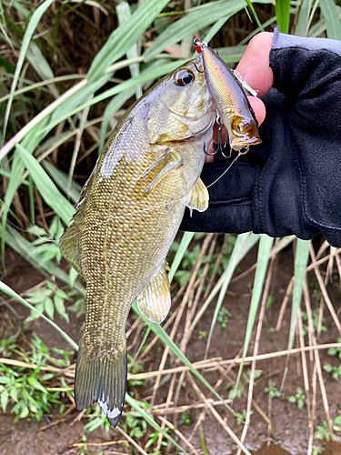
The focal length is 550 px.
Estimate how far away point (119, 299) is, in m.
0.340
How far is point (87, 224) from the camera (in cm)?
33.7
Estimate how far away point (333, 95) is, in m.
0.308
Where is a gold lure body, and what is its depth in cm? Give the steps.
Pixel: (229, 100)
Endpoints: (197, 40), (250, 145)
Span in the image = sqrt((250 - 197)^2 + (145 - 40)^2) = 118 px
Actual span: about 6.0 cm
Depth = focal length * actual span / span in the image = 550 * 6.0 / 118 = 28.0 cm
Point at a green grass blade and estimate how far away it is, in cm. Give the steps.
Pixel: (255, 292)
Endpoints: (237, 387), (266, 236)
Span in the image = sqrt((266 - 237)^2 + (387 - 236)^2) = 154 px
Actual span: about 11.4 cm
Depth = focal length * actual span / span in the image = 550 * 11.4 / 154 = 40.7 cm
